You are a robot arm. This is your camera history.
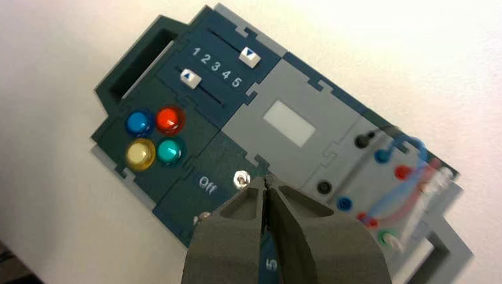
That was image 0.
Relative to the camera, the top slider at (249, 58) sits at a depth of 0.278 m.
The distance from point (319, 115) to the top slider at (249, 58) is 0.090 m.
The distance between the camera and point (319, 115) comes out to 0.275 m.
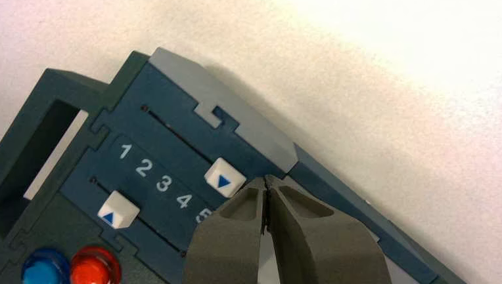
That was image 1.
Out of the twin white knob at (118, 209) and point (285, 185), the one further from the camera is the twin white knob at (118, 209).
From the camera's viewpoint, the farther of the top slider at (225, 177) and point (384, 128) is point (384, 128).
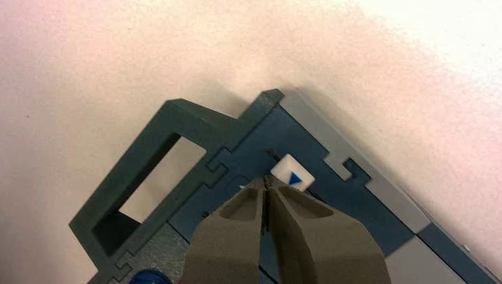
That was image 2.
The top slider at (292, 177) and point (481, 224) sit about 0.180 m from each other.
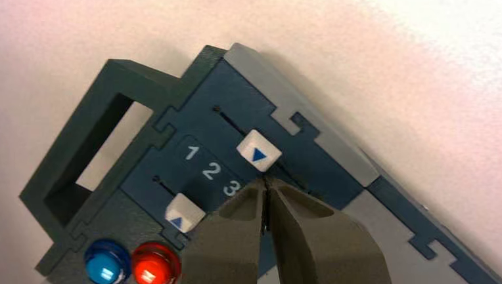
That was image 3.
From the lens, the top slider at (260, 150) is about 0.135 m away.
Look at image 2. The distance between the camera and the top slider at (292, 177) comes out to 0.151 m.
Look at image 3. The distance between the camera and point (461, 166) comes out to 0.218 m.
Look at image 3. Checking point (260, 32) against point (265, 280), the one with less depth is point (265, 280).
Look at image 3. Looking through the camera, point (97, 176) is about 0.269 m away.
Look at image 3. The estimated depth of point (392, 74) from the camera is 0.209 m.
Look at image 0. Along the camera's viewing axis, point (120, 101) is 0.316 m out.
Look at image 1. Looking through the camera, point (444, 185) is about 0.230 m away.
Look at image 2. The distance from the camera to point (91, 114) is 0.263 m.
